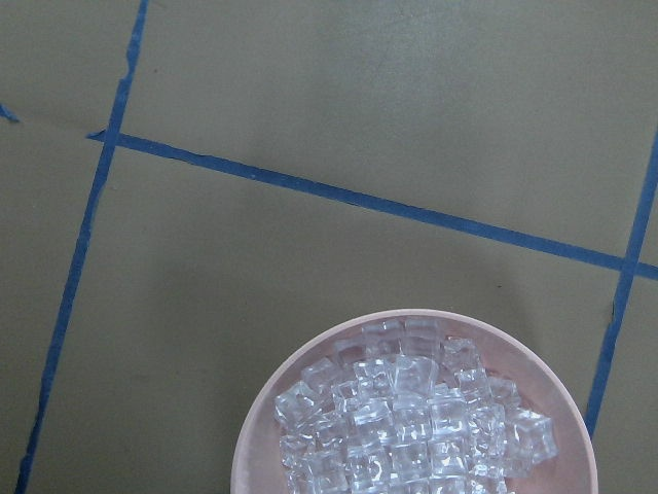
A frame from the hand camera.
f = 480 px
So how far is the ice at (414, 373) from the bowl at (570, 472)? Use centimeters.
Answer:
10.5 cm
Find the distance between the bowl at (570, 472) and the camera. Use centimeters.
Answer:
27.9 cm
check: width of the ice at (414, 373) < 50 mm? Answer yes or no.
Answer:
yes
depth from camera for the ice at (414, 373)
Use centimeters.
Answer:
29.8 cm
